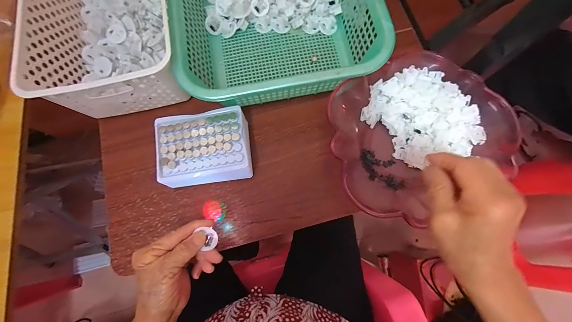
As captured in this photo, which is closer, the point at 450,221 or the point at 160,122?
the point at 450,221

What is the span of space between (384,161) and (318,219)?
0.14 m

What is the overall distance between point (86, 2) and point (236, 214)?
48.4 cm

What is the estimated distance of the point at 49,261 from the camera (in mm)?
879

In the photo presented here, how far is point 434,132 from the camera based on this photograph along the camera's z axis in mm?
359

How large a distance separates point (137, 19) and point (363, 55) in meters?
0.41

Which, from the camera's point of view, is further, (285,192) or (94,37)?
(94,37)

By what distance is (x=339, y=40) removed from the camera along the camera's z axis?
432 millimetres

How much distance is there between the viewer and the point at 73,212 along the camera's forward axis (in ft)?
3.32

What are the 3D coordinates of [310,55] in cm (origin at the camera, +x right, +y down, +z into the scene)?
(4.4, -18.8, 43.2)

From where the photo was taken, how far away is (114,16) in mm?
437

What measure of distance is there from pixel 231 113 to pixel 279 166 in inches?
4.37

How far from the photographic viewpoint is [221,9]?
44.1 cm

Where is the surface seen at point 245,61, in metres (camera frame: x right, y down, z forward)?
(-0.073, -0.179, 0.436)

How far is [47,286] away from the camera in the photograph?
776 millimetres

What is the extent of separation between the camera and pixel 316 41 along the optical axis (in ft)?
1.45

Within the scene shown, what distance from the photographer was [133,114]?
16.45 inches

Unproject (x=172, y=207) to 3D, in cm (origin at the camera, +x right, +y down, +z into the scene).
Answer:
(-17.9, 7.4, 38.3)

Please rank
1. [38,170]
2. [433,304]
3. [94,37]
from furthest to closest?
[38,170] → [433,304] → [94,37]

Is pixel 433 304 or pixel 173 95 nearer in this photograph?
pixel 173 95

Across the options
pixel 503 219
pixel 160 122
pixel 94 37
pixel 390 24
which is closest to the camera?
pixel 503 219

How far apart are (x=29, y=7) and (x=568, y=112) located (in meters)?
0.97

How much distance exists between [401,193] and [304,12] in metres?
0.35
